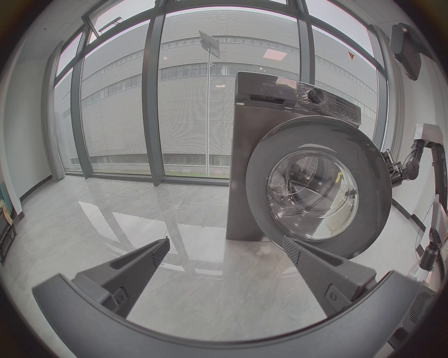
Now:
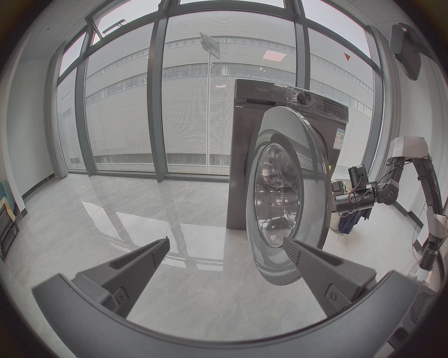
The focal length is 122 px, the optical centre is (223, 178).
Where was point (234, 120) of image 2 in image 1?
[235, 120]
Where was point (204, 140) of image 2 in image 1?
[203, 142]
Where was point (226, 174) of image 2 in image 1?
[226, 177]
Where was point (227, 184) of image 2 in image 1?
[227, 188]
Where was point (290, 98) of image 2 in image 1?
[301, 96]
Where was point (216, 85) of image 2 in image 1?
[215, 85]
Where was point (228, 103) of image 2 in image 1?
[228, 103]
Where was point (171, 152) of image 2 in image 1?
[170, 152]
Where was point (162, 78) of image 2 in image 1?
[159, 78]
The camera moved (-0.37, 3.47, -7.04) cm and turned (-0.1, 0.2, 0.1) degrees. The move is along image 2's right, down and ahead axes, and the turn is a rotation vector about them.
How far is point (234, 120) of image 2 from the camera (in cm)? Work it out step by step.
Same point in image 1: (235, 120)
Lens distortion: too large to triangulate
Estimated depth ≈ 47.2 cm
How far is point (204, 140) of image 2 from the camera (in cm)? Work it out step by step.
Same point in image 1: (203, 142)
Lens distortion: small
Without the rotation = (203, 142) rotated by (0.1, -0.2, -0.1) degrees = (202, 142)
Shift in x = 202 − 204 = -2 px, too small to triangulate
Estimated depth ≈ 124.7 cm
